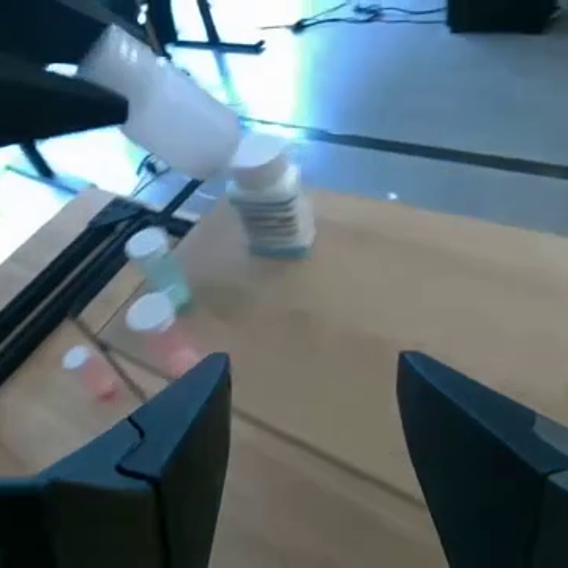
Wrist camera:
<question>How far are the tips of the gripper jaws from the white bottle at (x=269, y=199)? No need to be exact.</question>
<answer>9 inches</answer>
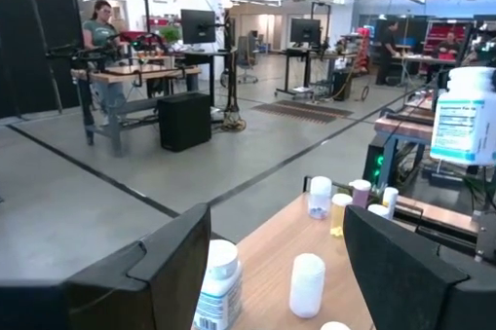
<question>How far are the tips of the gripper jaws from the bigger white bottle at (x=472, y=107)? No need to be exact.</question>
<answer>11 inches</answer>
